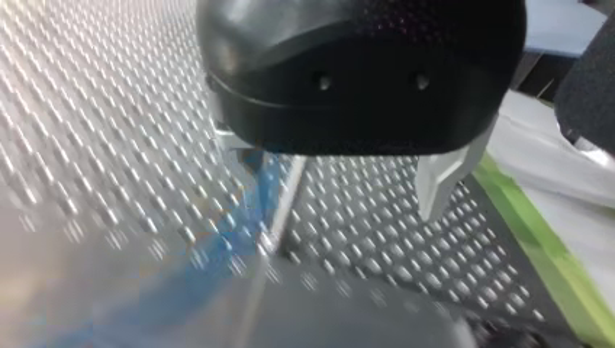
Camera distance of the thin metal post near <285, 208>?
(1) 15.0 centimeters (2) 5.7 centimeters (3) 24.2 centimeters (4) 9.3 centimeters
(3) 24.2 centimeters

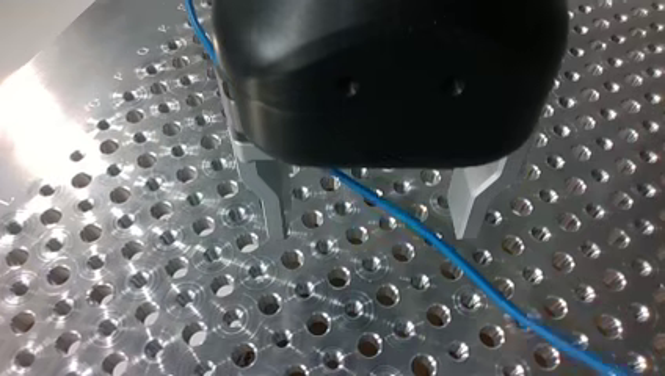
Camera distance of the spot at <52, 75>?
(1) 8.0 centimeters (2) 13.9 centimeters (3) 24.3 centimeters
(3) 24.3 centimeters

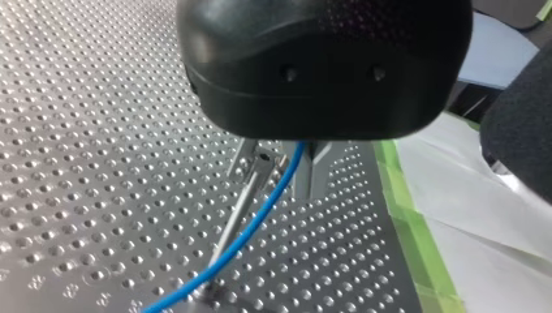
Camera distance of the spot at <253, 240>?
(1) 70.9 centimeters (2) 33.8 centimeters
(2) 33.8 centimeters

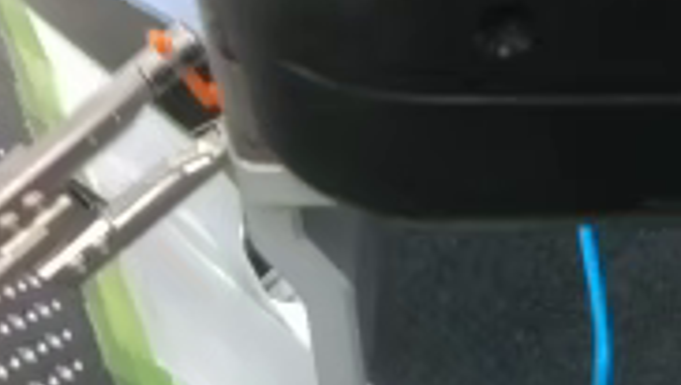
Camera distance of the clip near <80, 188>?
(1) 26.5 centimeters (2) 16.9 centimeters (3) 41.7 centimeters
(1) 26.5 centimeters

